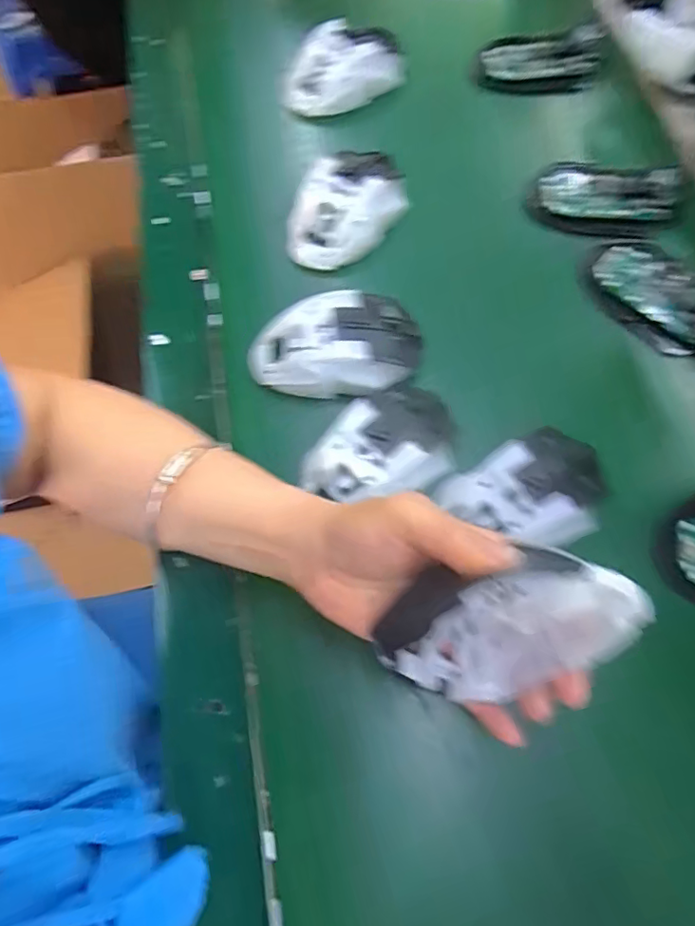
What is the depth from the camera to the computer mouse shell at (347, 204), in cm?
42.1
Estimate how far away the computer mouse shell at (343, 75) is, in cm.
47.5
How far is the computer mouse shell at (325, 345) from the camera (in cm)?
37.2
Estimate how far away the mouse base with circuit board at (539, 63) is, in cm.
48.5
